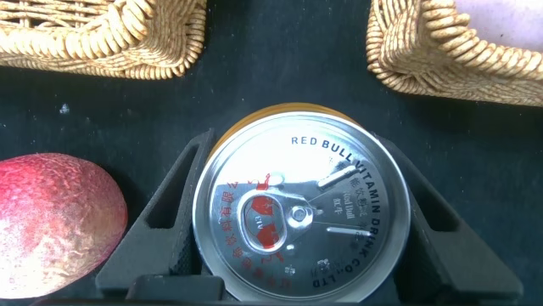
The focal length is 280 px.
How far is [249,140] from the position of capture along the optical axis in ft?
0.27

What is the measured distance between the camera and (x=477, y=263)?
7.0 centimetres

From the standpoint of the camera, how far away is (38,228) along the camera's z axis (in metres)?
0.11

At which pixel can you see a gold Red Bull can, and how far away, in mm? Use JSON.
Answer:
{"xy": [302, 212], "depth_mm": 81}

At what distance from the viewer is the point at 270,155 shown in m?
0.08

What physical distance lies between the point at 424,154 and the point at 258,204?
124 mm

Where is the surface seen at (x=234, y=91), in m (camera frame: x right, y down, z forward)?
(-0.020, -0.037, 0.160)

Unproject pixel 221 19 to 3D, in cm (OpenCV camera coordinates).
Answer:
(-2.7, -7.7, 15.5)

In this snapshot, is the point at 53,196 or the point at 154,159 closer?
the point at 53,196

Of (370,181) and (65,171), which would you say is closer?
(370,181)

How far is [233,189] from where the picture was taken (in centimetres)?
8.2

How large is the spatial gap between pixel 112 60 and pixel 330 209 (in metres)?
0.12

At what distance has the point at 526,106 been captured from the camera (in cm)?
15.5

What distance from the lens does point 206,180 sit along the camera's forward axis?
83 mm

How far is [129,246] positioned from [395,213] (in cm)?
7.6

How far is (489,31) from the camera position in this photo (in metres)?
0.10

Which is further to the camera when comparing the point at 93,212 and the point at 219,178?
the point at 93,212

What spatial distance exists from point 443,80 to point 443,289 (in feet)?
0.33
